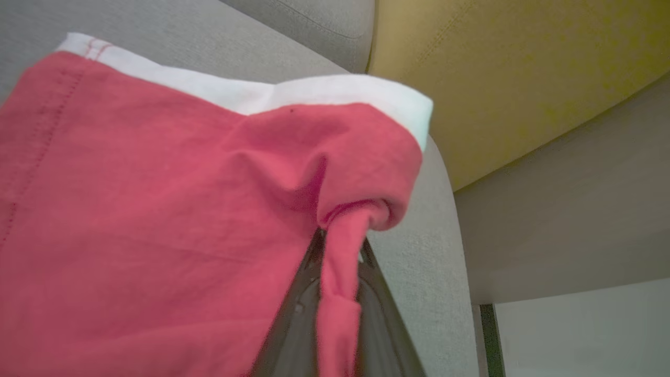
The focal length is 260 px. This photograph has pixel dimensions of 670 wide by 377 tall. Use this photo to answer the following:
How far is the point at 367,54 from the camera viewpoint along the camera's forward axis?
1.402ft

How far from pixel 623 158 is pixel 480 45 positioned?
0.879 ft

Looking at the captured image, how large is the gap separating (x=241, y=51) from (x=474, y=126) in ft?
1.17

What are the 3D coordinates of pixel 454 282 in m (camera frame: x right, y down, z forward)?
(0.114, 0.070, 0.246)

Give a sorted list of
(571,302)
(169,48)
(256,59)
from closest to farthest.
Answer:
1. (169,48)
2. (256,59)
3. (571,302)

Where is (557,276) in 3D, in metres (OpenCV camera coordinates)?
(0.419, 0.126, 0.475)

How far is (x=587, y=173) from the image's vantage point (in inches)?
15.04

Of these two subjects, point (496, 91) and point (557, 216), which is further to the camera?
point (557, 216)

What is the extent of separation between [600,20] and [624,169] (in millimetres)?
207

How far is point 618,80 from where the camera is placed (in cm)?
31.7

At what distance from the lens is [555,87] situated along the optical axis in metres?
0.34

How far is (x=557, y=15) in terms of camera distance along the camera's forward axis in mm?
267

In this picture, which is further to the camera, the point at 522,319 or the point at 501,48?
the point at 522,319

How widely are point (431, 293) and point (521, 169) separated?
1.283 feet

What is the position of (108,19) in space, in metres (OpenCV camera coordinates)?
(-0.151, -0.127, 0.162)

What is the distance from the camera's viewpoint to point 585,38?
0.922 ft

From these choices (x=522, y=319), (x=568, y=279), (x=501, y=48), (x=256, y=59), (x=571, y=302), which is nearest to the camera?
(x=256, y=59)

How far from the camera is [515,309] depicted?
0.66m

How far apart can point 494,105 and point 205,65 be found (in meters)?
0.38

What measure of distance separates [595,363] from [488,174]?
444 millimetres

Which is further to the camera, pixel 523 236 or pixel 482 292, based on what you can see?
pixel 482 292

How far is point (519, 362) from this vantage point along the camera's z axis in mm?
618

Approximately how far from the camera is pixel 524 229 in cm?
44.4
